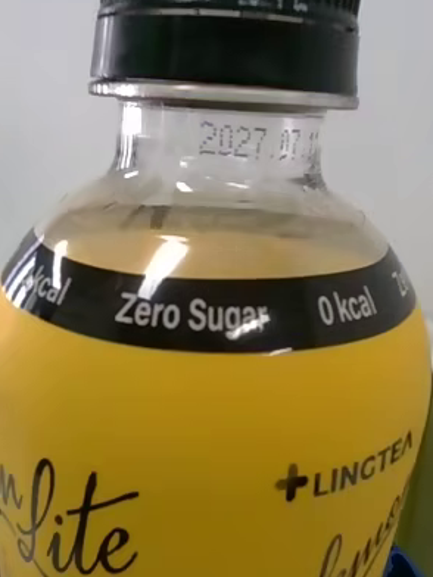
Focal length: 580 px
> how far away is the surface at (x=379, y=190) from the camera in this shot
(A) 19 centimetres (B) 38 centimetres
(B)
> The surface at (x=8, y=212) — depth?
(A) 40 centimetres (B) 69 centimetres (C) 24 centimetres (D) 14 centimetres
(B)
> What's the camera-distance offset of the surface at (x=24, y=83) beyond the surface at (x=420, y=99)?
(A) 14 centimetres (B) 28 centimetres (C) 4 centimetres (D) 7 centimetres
(B)
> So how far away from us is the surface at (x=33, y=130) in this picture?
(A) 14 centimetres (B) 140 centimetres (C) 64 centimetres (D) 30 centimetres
(C)
